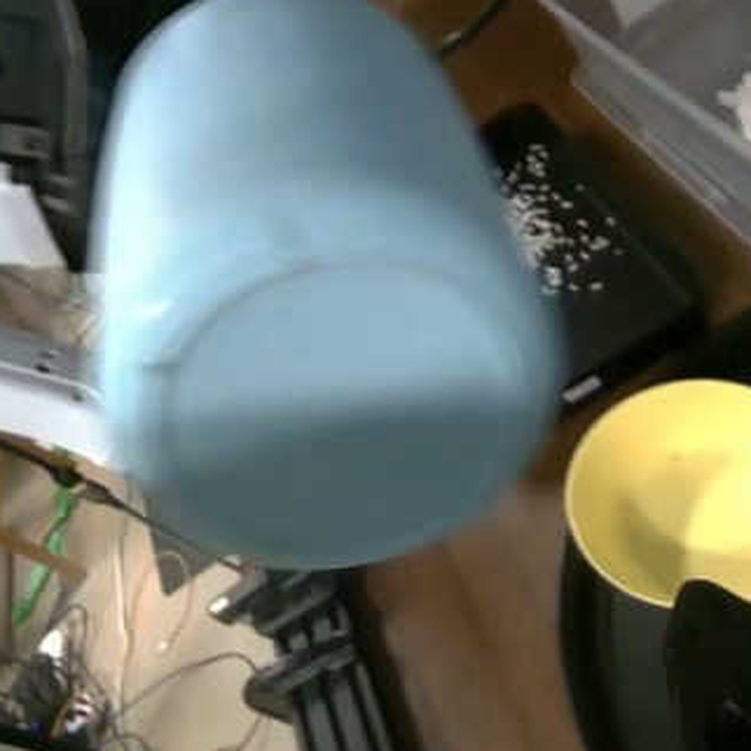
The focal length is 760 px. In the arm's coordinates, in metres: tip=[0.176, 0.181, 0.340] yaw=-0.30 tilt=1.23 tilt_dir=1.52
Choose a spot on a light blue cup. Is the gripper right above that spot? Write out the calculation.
Light blue cup: at (331, 347)
Spot straight below the gripper: below the image
Offset right in the image ≈ 0.022 m
Offset up in the image ≈ 0.018 m
Image right, in the arm's axes = (cos(yaw), sin(yaw)) = (cos(-0.30), sin(-0.30)) = (0.955, -0.296)
Image up, in the arm's axes = (-sin(yaw), cos(yaw)) = (0.296, 0.955)
Move = offset right · image right + offset up · image up = 0.022 · (0.955, -0.296) + 0.018 · (0.296, 0.955) = (0.026, 0.011) m
Target = tip + move = (0.176, 0.181) + (0.026, 0.011) = (0.202, 0.192) m
Length of the move = √(0.026² + 0.011²) = 0.028 m
Lined up (within 0.02 m)? 0.028 ≥ 0.02, so no
